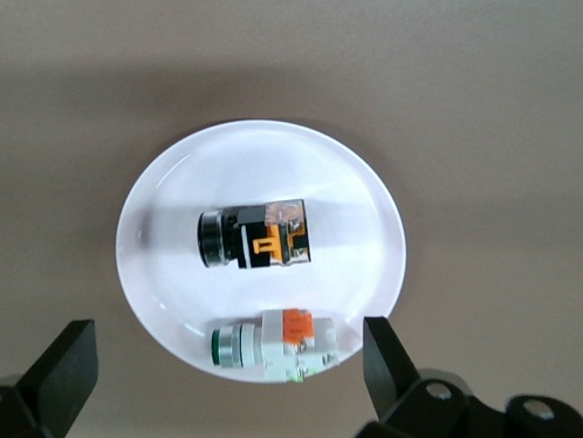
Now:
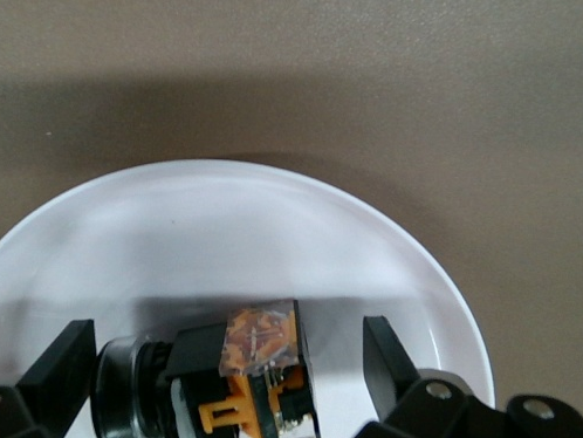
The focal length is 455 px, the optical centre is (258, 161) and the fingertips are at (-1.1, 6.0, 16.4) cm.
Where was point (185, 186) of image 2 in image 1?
[246, 135]
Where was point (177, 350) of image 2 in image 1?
[241, 214]
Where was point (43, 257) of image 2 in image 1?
[168, 172]
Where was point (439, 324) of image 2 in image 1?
[382, 221]
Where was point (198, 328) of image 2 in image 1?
[249, 210]
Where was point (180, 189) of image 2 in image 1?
[244, 136]
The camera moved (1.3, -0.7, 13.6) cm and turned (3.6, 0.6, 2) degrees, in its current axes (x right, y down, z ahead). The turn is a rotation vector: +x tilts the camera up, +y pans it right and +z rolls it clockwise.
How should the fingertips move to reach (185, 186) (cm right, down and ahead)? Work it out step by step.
Same point in image 1: (246, 135)
Lens distortion: small
Without the rotation = (246, 135) rotated by (-3.6, -0.6, -2) degrees = (241, 164)
Parallax in x = 241 − 185 = 56 px
Pixels from centre = 241 − 258 = -17 px
Depth = (focal length × move right − pixels from centre × move ahead) / parallax = (455 × 1.3 − (-17) × 13.6) / 56 = (591.5 − (-231.2)) / 56 = 822.7 / 56 = 14.7 cm
Right of the camera = (x − centre x) × depth / focal length = (185 − 258) × 14.7 / 455 = -2.4 cm
Down from the camera = (y − centre y) × depth / focal length = (186 − 161) × 14.7 / 455 = 0.8 cm
Offset = (right, down, depth) − fingertips = (-2.4, 0.8, 14.7) − (-1.1, 6.0, 16.4) = (-1.3, -5.2, -1.7) cm
Between the fingers? no
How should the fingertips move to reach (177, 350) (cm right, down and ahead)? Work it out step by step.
Same point in image 1: (241, 214)
Lens distortion: small
Without the rotation = (241, 214) rotated by (-3.6, -0.6, -2) degrees = (238, 244)
Parallax in y = 244 − 350 = -106 px
Pixels from centre = 244 − 161 = 83 px
Depth = (focal length × move down − pixels from centre × move ahead) / parallax = (455 × (-0.7) − 83 × 13.6) / (-106) = (-318.5 − 1128.8) / (-106) = -1447.3 / (-106) = 13.7 cm
Right of the camera = (x − centre x) × depth / focal length = (177 − 258) × 13.7 / 455 = -2.4 cm
Down from the camera = (y − centre y) × depth / focal length = (350 − 161) × 13.7 / 455 = 5.7 cm
Offset = (right, down, depth) − fingertips = (-2.4, 5.7, 13.7) − (-1.1, 6.0, 16.4) = (-1.3, -0.3, -2.7) cm
Between the fingers? maybe
